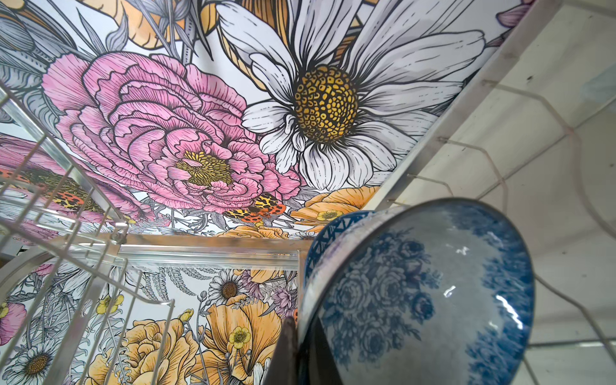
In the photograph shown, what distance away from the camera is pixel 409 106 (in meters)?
0.257

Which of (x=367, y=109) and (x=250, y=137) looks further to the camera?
(x=250, y=137)

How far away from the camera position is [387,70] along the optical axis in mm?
221

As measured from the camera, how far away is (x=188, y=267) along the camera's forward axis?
759 mm

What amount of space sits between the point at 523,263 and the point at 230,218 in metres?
0.514

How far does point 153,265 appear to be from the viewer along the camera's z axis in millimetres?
742

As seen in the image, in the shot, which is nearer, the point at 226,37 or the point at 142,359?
the point at 226,37

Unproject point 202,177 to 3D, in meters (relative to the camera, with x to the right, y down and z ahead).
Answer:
(-0.177, -0.044, 0.383)

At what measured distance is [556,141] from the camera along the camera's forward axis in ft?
0.469

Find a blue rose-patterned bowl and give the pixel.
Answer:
(433,293)

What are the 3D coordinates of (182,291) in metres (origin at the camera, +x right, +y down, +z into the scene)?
(-0.401, 0.275, 0.723)

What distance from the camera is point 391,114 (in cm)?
26.7

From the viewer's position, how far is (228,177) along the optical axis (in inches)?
15.13

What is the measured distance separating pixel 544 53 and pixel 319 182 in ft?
0.941

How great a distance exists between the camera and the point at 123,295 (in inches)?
27.18

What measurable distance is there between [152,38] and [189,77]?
0.130 ft

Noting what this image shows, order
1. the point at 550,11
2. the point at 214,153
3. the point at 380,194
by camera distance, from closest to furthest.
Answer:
the point at 550,11, the point at 214,153, the point at 380,194

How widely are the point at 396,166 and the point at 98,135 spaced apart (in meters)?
0.445
